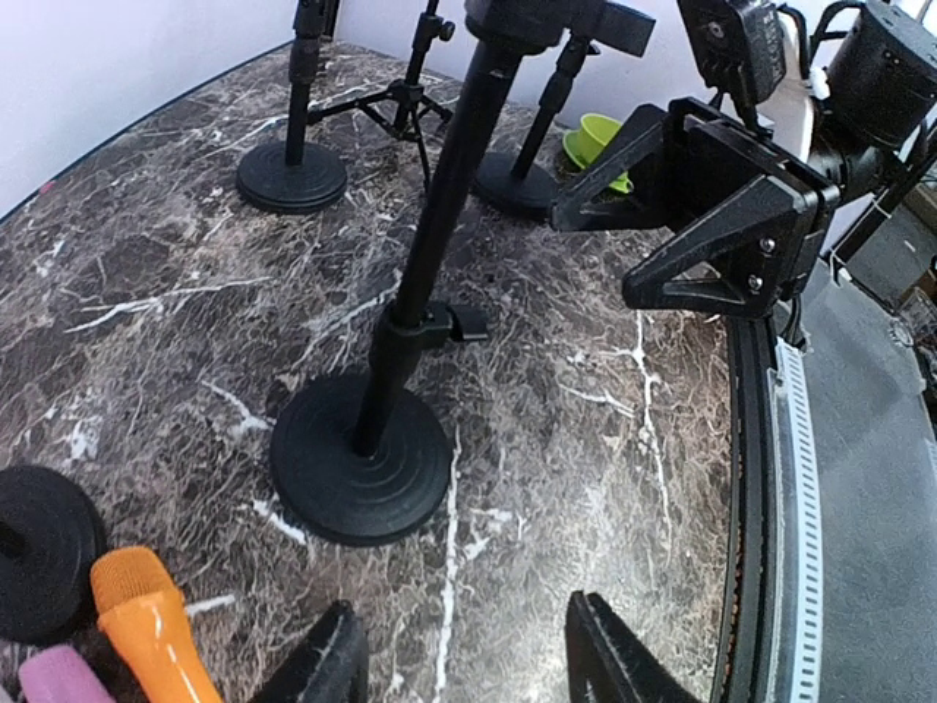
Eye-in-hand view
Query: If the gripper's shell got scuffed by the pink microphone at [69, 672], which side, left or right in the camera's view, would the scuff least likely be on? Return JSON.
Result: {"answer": "right"}
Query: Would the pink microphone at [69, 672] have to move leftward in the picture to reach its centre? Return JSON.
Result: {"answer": "no"}
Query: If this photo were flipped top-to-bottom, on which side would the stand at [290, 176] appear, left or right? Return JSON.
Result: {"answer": "left"}
